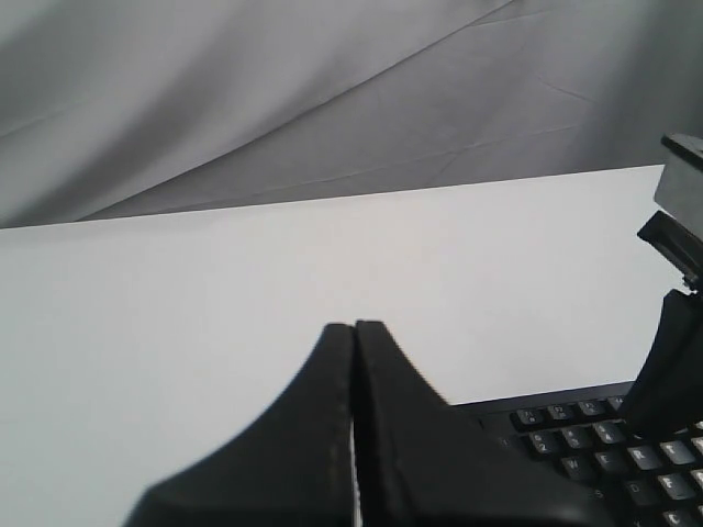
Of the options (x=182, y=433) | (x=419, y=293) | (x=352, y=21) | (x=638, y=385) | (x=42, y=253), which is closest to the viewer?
(x=638, y=385)

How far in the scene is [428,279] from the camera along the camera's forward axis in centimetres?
48.5

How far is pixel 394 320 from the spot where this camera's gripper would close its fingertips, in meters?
0.325

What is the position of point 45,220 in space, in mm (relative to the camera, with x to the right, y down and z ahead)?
(-529, -33, 951)

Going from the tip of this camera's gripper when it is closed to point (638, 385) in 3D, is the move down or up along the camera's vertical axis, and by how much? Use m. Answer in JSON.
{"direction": "down", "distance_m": 0.037}

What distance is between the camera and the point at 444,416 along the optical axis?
0.254 ft

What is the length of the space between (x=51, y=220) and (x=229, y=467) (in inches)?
40.63

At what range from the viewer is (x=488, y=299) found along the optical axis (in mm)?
457

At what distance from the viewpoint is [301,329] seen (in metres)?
0.436

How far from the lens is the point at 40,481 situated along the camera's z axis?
0.327m

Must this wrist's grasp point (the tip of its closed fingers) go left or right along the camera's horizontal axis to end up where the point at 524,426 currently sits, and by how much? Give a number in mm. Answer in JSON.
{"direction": "right", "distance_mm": 99}

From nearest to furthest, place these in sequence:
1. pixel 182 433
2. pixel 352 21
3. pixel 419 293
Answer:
pixel 182 433 → pixel 419 293 → pixel 352 21

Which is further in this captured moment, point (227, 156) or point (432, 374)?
point (227, 156)

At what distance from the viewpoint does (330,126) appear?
3.217 feet

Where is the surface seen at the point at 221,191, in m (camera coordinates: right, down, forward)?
(-0.240, -0.089, 1.015)

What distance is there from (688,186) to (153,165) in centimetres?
88.8

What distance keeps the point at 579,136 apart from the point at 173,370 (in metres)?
0.928

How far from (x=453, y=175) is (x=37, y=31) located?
74.0cm

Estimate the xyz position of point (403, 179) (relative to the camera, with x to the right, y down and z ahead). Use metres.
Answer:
(0.107, -0.118, 1.065)

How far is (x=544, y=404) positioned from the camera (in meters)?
0.331

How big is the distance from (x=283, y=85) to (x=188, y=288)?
0.526m

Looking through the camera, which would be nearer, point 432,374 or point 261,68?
point 432,374

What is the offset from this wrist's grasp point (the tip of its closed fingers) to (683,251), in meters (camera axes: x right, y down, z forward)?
(0.147, -0.026, 0.123)

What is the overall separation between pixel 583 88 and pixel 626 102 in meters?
0.090

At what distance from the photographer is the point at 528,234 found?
1.778 feet

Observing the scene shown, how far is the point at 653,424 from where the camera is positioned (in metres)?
0.249

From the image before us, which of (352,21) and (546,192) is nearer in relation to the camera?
(546,192)
